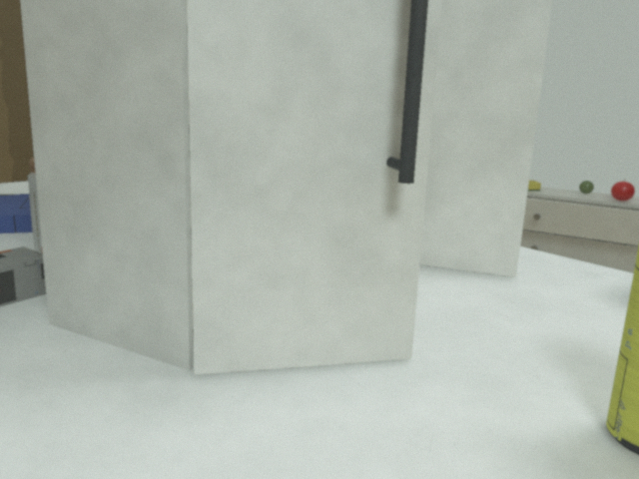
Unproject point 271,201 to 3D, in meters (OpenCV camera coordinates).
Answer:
(-0.034, -0.027, 0.414)

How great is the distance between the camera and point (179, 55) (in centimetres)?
38.8

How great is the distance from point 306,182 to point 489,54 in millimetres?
342

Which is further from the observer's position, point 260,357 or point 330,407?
point 260,357

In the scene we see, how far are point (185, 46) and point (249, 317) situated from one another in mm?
195

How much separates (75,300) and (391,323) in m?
0.266

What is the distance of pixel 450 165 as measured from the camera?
688mm

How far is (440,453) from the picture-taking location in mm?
360

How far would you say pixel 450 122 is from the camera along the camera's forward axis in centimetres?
67.7

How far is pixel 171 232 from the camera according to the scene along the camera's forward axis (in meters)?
0.424

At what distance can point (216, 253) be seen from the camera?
0.414 meters

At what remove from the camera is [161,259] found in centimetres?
43.5

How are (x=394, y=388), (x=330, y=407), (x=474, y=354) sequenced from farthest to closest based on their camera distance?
(x=474, y=354)
(x=394, y=388)
(x=330, y=407)

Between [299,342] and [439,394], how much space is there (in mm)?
110

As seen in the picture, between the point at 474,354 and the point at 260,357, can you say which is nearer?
the point at 260,357

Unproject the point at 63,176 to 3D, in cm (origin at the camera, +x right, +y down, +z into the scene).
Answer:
(-20.6, -5.1, 46.6)

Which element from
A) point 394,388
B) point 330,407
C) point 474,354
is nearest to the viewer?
point 330,407

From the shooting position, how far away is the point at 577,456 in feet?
1.193

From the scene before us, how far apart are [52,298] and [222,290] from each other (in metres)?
0.185

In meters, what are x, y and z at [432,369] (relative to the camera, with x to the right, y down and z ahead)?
(0.089, 0.102, 0.465)

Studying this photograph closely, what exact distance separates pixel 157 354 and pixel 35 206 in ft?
1.033

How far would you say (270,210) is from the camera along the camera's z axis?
416mm
